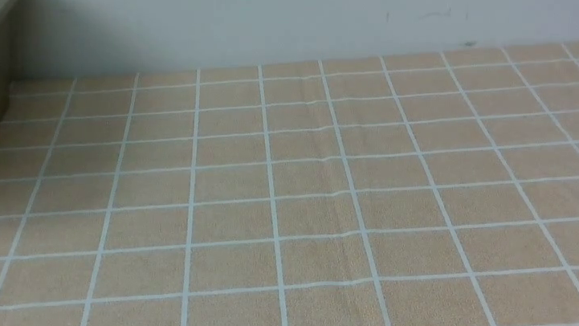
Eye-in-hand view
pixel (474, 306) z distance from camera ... 34.6 cm.
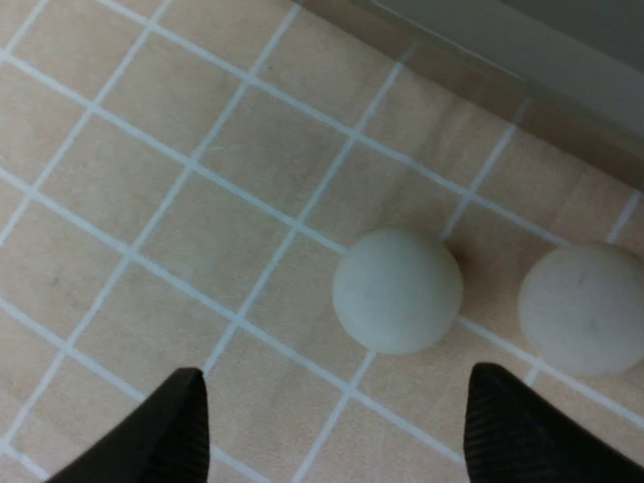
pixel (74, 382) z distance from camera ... 21.5 cm.
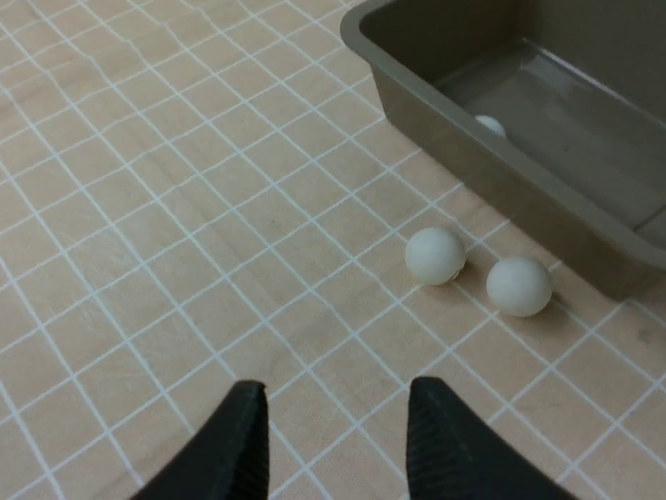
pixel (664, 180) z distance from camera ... 48.6 cm.
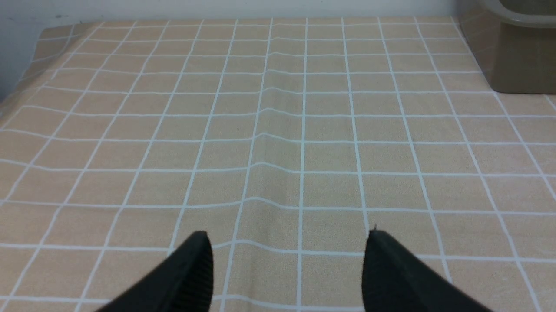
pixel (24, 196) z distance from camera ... 31.9 cm.
